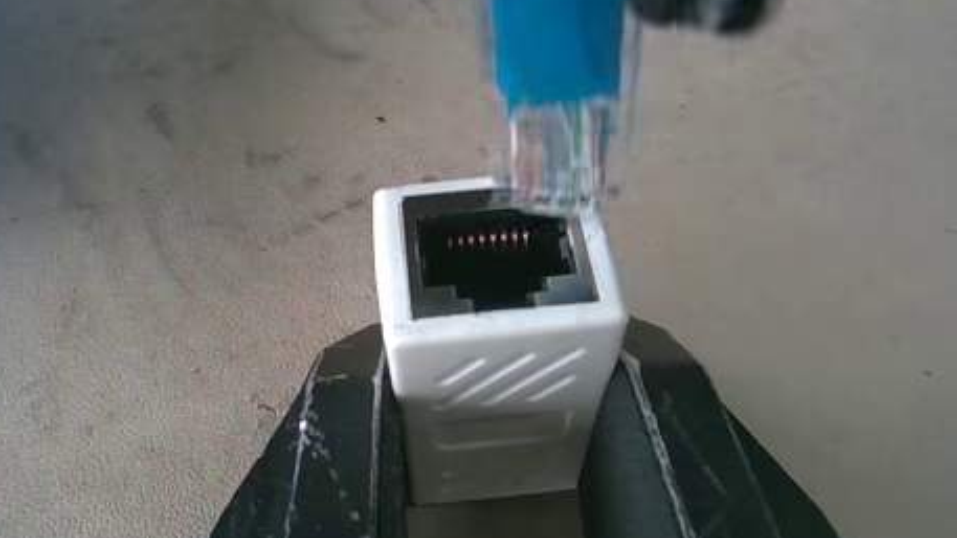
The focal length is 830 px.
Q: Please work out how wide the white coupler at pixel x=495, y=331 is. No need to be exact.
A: 2 centimeters
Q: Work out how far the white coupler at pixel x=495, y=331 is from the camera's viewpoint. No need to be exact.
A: 7 centimeters
